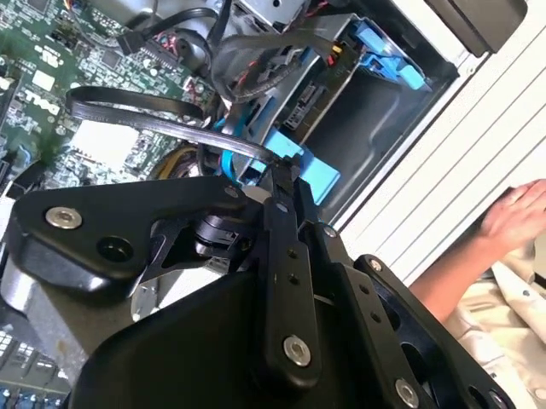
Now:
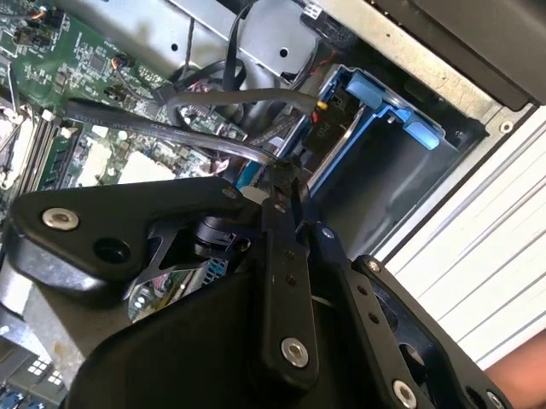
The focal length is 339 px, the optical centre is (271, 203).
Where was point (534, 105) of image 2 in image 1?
[489, 53]
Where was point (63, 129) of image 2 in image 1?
[1, 80]
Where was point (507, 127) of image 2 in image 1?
[471, 70]
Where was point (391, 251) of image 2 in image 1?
[384, 174]
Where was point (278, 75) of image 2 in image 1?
[270, 24]
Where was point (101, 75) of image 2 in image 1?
[43, 16]
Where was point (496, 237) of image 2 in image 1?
[417, 176]
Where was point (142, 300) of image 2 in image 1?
hidden
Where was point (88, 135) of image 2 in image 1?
[27, 88]
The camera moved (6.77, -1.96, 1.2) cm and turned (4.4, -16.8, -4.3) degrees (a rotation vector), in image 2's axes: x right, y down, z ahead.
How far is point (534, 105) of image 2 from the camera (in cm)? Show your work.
In image 1: (489, 53)
Lens distortion: small
With the camera's turn undone = (489, 53) rotated by (-4.4, 16.8, 4.3) degrees = (670, 70)
Parallax in x = 670 - 534 = 136 px
Pixels from centre = 670 - 271 = 399 px
Depth = (focal length * move right - pixels from centre * move ahead) / parallax = (339 * 6.77 - 399 * 1.2) / 136 = (2295.03 - 478.8) / 136 = 1816.23 / 136 = 13.4 cm
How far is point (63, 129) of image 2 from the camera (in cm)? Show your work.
In image 1: (1, 80)
Lens distortion: small
With the camera's turn undone = (1, 80) rotated by (-4.4, 16.8, 4.3) degrees = (147, 112)
Parallax in x = 147 - 63 = 84 px
Pixels from centre = 147 - 271 = -124 px
Depth = (focal length * move right - pixels from centre * move ahead) / parallax = (339 * 6.77 - (-124) * 1.2) / 84 = (2295.03 - (-148.8)) / 84 = 2443.83 / 84 = 29.1 cm
